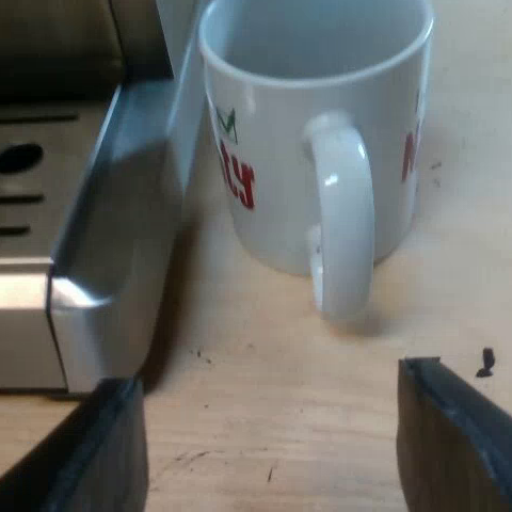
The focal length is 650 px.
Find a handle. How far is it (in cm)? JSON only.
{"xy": [341, 240], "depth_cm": 19.5}
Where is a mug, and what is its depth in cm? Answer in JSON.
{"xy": [315, 84], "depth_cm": 20.1}
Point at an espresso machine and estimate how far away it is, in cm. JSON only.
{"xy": [57, 111], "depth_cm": 26.8}
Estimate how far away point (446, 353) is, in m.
0.239
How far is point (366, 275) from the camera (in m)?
0.206
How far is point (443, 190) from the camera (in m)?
0.297
